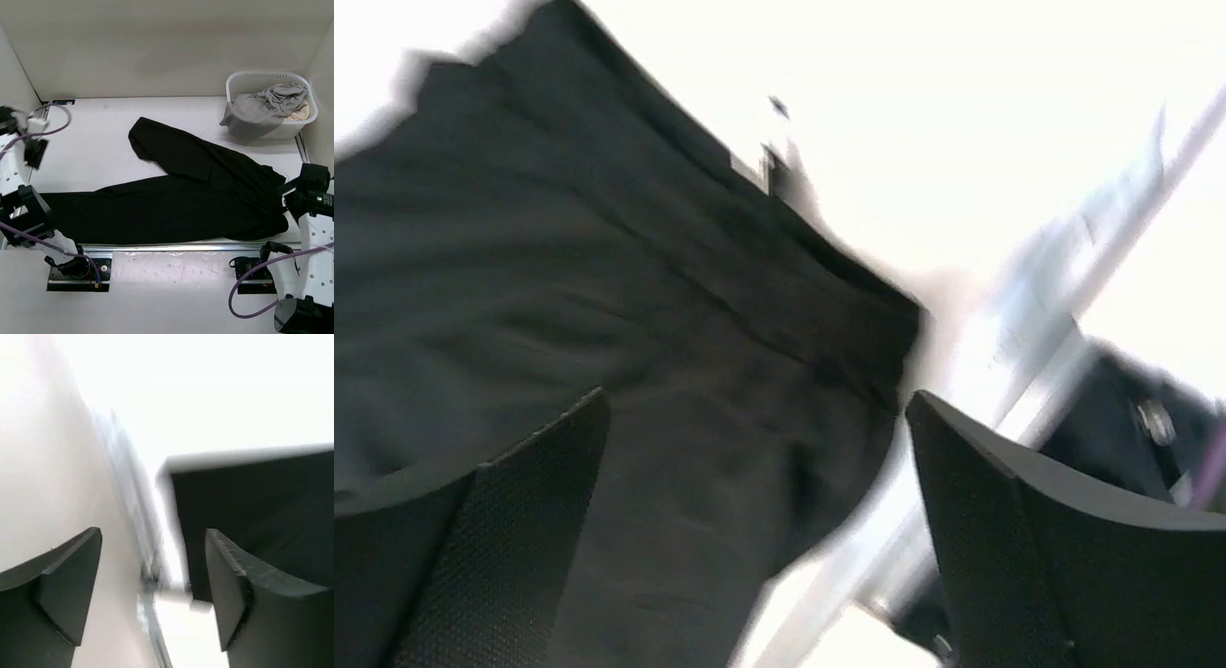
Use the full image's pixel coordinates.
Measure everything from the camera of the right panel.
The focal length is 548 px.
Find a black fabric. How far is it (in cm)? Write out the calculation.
Location: (611, 319)
Edge pixels: (352, 152), (803, 553)
Apparent span = √((803 - 352)² + (553 - 152)²) = 603 px
True span ≈ 33.4 cm
Distance from the camera = focal length × true span / apparent span = 548 × 33.4 / 603 = 30.4 cm
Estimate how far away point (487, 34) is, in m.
0.257
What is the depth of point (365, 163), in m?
0.291
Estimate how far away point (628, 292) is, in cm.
28.7
